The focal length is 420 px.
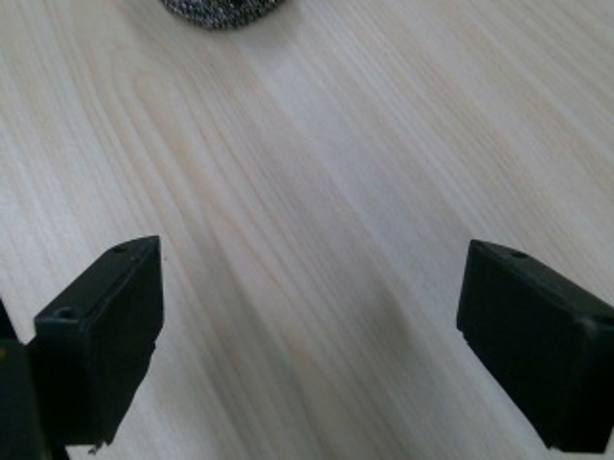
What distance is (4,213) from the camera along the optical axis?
126 mm

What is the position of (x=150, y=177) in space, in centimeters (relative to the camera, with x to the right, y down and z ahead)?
(-5.1, -1.7, 13.3)

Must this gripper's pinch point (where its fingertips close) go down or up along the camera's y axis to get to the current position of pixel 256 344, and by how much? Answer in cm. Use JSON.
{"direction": "down", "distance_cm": 2.8}

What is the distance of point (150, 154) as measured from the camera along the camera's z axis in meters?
0.14

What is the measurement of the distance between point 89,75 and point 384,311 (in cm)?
12.9

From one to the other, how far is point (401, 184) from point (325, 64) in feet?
0.17

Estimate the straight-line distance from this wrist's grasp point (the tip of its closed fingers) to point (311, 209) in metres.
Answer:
0.03

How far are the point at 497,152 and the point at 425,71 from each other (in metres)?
0.04

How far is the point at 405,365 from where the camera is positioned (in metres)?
0.13

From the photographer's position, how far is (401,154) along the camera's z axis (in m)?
0.14

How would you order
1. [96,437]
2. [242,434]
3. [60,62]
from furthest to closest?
1. [60,62]
2. [242,434]
3. [96,437]

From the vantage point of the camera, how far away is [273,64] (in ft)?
0.48

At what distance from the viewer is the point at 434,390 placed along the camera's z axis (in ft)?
0.41

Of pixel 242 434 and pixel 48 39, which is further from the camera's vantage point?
pixel 48 39

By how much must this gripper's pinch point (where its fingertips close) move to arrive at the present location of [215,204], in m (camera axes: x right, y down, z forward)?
(-0.028, -0.015, 0.020)

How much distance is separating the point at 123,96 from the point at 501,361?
0.14m

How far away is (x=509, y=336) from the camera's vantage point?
0.08 metres

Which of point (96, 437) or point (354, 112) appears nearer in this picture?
point (96, 437)

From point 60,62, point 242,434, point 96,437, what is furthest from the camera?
point 60,62

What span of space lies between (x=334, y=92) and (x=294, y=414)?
10.5 centimetres

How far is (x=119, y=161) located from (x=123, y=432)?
8.3cm

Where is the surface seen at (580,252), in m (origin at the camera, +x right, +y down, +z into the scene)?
(0.086, 0.007, 0.139)

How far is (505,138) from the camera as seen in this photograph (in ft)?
0.48

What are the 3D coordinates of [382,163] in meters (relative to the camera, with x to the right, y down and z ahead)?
(0.025, -0.022, 0.141)

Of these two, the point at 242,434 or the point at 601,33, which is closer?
the point at 242,434

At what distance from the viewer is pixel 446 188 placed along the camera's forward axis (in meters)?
0.14

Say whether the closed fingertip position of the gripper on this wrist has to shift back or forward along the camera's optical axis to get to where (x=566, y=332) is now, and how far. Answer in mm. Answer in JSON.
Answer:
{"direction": "back", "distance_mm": 43}
